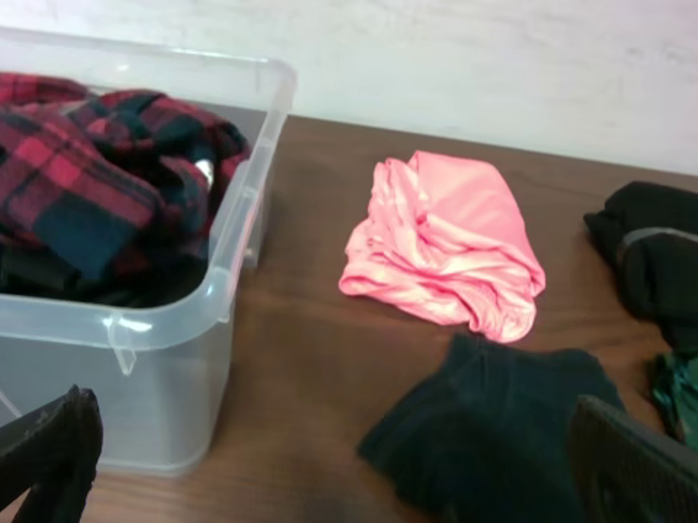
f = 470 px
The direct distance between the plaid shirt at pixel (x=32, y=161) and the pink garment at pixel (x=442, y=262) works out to 26.3cm.
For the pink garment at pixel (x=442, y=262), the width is 14.2cm.
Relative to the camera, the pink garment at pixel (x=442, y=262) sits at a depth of 35.2cm.
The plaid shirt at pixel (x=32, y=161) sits 21.3cm from the camera.
